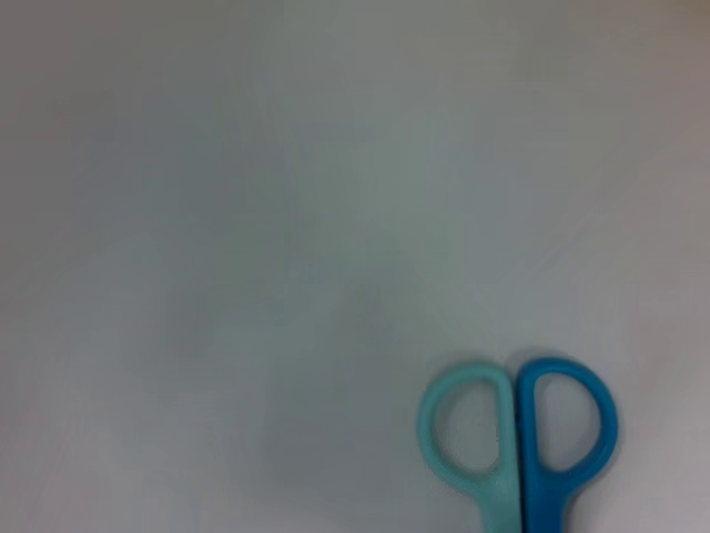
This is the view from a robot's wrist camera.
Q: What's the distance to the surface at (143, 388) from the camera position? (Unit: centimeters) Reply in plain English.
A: The depth of the surface at (143, 388) is 19.3 centimeters.
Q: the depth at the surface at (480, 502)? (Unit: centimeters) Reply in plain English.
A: Seen from the camera, the surface at (480, 502) lies at a depth of 18.5 centimeters.
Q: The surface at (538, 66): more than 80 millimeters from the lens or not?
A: yes
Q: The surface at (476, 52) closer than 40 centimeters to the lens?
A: yes
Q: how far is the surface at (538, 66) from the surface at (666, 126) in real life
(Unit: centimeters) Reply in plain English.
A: The Euclidean distance from the surface at (666, 126) to the surface at (538, 66) measures 3.9 centimeters.
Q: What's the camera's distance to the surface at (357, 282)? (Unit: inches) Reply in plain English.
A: The camera sees the surface at (357, 282) at a depth of 7.5 inches.
